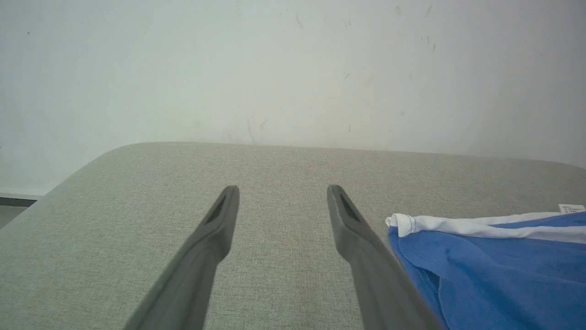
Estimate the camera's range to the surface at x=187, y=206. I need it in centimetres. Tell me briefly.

In camera coordinates, the surface at x=187, y=206 has a depth of 29.6 centimetres.

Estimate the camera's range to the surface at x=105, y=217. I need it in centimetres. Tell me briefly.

In camera coordinates, the surface at x=105, y=217 has a depth of 28.0 centimetres.

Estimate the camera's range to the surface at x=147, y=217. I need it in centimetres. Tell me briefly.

In camera coordinates, the surface at x=147, y=217 has a depth of 28.0 centimetres.

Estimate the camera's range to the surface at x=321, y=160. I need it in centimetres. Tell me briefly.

In camera coordinates, the surface at x=321, y=160 has a depth of 41.5 centimetres.

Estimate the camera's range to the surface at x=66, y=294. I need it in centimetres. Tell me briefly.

In camera coordinates, the surface at x=66, y=294 has a depth of 19.7 centimetres.

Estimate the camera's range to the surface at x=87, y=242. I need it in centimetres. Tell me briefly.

In camera coordinates, the surface at x=87, y=242 has a depth of 24.7 centimetres.

